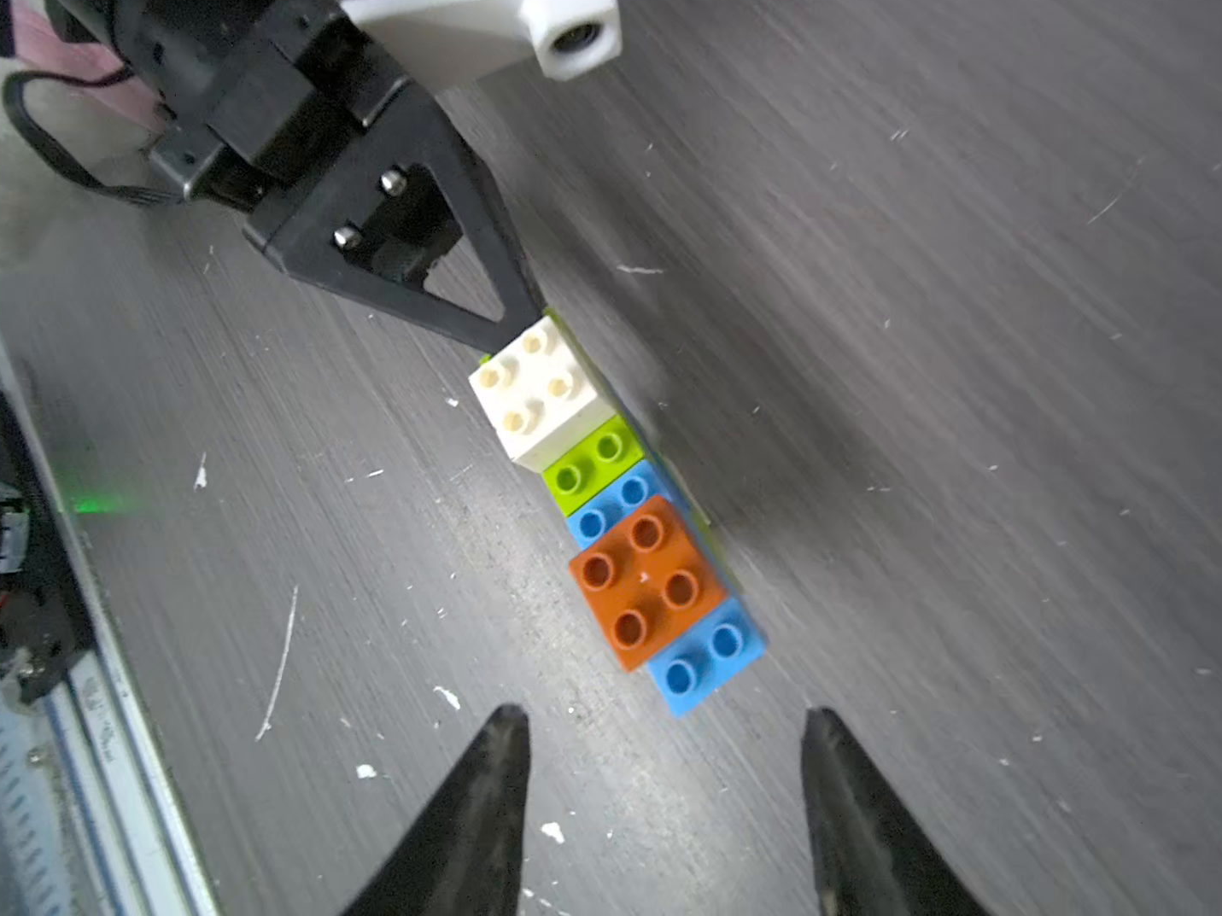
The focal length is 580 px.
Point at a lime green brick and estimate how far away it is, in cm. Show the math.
Position in the image: (612, 448)
Endpoints: (552, 495), (634, 432)
Apparent size = √((634 − 552)² + (495 − 432)²) = 103 px
True size ≈ 3.0 cm
Depth = focal length × true size ÷ apparent size = 580 × 3.0 ÷ 103 = 16.9 cm
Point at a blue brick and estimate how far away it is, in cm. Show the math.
Position in the image: (715, 650)
Endpoints: (661, 692), (750, 622)
Apparent size = √((750 − 661)² + (692 − 622)²) = 113 px
True size ≈ 2.9 cm
Depth = focal length × true size ÷ apparent size = 580 × 2.9 ÷ 113 = 14.9 cm
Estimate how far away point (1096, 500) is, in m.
0.211
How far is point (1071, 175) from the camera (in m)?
0.225
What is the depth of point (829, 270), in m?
0.247
